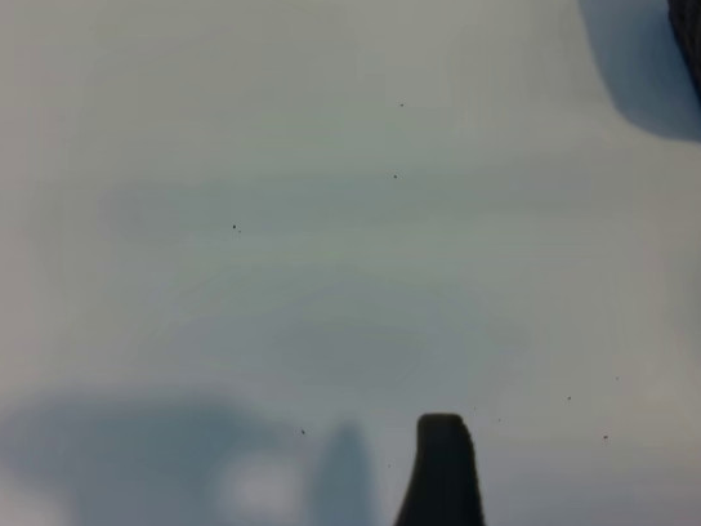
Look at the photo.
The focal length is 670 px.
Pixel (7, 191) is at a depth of 31.0 cm.
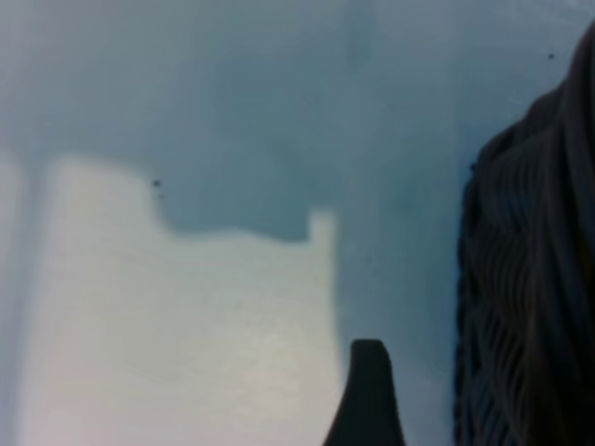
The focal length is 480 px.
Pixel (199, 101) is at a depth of 14.0 cm.
